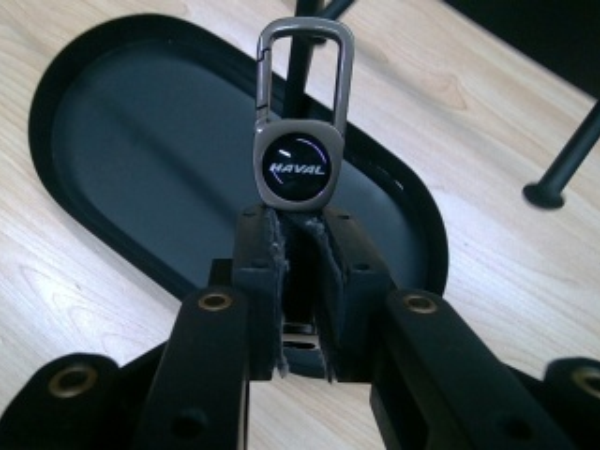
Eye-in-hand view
Prompt: So how far away from us is the metal key fob in this picture? It may not be in the frame, in which case answer NOT_FOUND.
Response: around 0.101 metres

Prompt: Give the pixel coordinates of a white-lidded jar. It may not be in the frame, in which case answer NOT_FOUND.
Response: NOT_FOUND

Prompt: At what distance from the camera does pixel (x=250, y=104) appear?
Response: around 0.292 metres

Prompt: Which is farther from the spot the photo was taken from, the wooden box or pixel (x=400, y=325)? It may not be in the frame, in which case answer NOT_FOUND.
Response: NOT_FOUND

